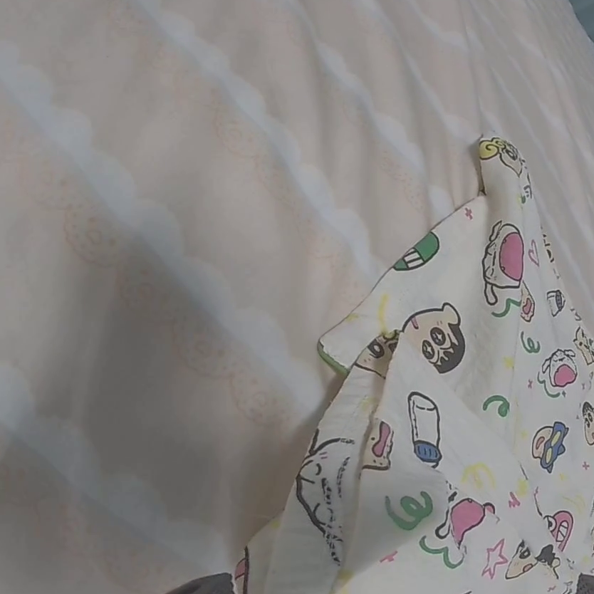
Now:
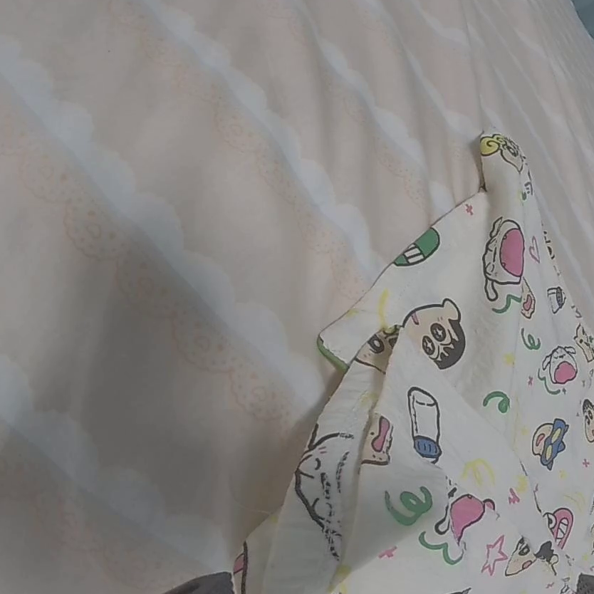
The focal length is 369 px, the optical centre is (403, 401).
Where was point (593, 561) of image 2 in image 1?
[593, 563]
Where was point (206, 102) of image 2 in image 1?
[206, 107]
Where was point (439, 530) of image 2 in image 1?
[440, 534]
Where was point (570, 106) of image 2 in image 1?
[569, 109]
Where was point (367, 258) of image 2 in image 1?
[367, 262]
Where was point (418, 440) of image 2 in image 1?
[418, 445]
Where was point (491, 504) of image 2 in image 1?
[491, 508]
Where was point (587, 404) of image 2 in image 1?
[586, 406]
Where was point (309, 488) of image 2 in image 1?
[310, 494]
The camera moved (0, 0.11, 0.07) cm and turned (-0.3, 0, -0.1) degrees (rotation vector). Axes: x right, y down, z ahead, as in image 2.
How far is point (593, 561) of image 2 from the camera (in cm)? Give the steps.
Same point in image 1: (593, 563)
Lens distortion: too large to triangulate
Estimated depth ≈ 37.9 cm
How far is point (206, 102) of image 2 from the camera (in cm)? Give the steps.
Same point in image 1: (206, 107)
Lens distortion: too large to triangulate
Estimated depth ≈ 12.4 cm
